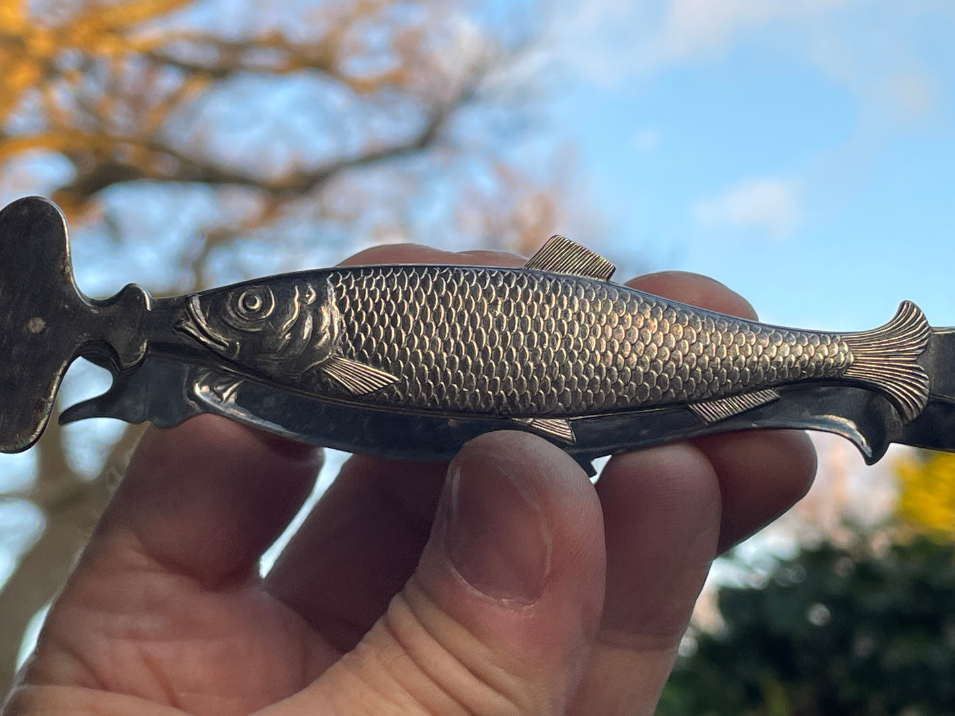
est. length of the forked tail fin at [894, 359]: 1.5 cm
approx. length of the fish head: 2.0 cm
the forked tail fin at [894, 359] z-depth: 13.7 cm
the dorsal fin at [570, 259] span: 1.1 cm
